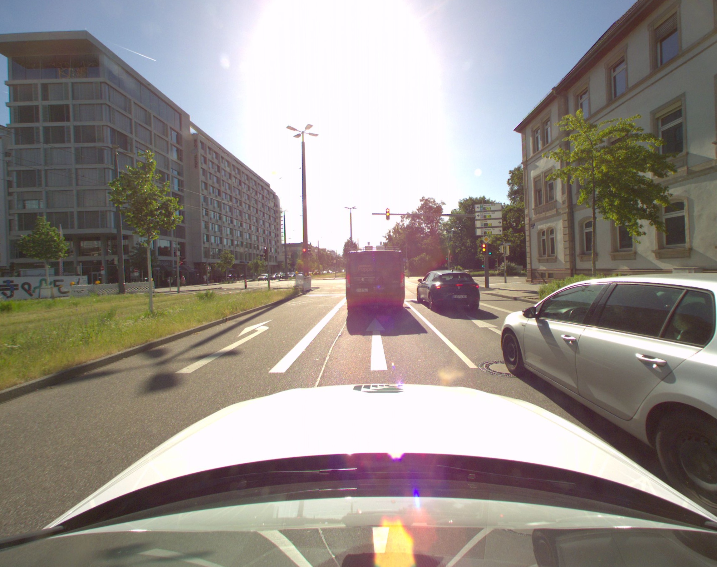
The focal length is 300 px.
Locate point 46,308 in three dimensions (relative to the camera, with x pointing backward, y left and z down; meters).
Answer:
(-15.53, 15.03, 1.17)

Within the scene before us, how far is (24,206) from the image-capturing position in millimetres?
46695

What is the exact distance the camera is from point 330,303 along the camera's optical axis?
1400 cm

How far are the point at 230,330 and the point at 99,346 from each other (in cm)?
278

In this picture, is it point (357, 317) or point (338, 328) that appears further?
point (357, 317)

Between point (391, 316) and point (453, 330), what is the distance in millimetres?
2649

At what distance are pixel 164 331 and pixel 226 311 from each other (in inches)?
113

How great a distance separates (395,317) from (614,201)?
822cm

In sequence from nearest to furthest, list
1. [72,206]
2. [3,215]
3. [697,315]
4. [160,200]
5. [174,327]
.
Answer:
[697,315] < [174,327] < [160,200] < [72,206] < [3,215]

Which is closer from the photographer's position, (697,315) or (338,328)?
(697,315)

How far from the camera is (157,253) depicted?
55.0 meters

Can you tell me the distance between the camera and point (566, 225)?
17.9 m

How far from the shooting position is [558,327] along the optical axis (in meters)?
3.23

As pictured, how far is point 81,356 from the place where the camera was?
17.4 ft

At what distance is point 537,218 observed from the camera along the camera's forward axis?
829 inches

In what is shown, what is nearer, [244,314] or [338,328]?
[338,328]

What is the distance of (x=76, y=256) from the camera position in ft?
166

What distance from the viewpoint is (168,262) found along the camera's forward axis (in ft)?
191

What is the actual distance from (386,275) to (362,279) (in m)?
0.83

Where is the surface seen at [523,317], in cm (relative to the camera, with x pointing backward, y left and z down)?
(-404, -226, 46)

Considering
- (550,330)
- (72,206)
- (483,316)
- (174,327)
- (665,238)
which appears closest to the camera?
(550,330)

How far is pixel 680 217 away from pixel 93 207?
6257 cm

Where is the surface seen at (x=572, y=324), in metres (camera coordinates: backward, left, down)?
(-3.00, -2.19, 0.41)
